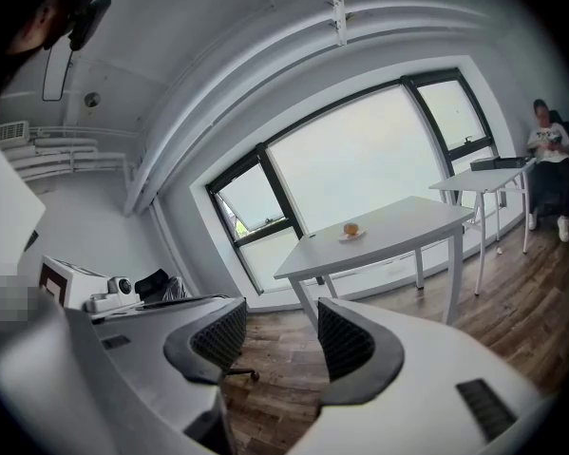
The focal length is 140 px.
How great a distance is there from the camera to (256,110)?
1.027 m

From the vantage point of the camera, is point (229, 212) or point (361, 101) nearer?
point (361, 101)

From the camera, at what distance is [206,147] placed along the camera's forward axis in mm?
1273

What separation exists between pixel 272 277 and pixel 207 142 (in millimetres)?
1789

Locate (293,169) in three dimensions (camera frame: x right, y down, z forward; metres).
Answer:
(0.100, -0.597, 1.413)

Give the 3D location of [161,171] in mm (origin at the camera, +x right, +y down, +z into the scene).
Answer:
(-1285, -586, 1162)

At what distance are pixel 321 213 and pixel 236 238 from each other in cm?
112.3

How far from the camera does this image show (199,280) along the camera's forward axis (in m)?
1.868

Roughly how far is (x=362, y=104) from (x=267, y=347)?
2427mm

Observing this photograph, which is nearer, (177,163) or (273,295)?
(177,163)

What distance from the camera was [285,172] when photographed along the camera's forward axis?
1.450 metres

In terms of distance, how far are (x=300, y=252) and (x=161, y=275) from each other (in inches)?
51.24

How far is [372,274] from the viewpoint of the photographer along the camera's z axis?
1287mm

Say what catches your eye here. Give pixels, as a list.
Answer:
- person (548, 140)

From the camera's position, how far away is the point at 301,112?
3.531ft

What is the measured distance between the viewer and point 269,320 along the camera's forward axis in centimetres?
143.6

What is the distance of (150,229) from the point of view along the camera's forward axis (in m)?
1.643

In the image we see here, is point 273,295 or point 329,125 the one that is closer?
point 329,125
